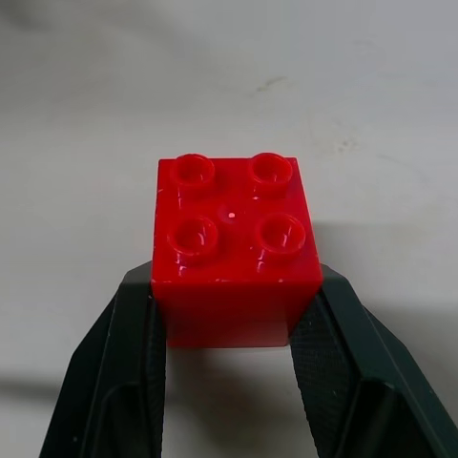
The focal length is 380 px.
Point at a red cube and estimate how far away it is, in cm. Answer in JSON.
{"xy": [236, 281], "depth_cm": 6.9}
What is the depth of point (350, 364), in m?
0.06
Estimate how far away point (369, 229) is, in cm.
11.4
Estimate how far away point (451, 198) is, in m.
0.12
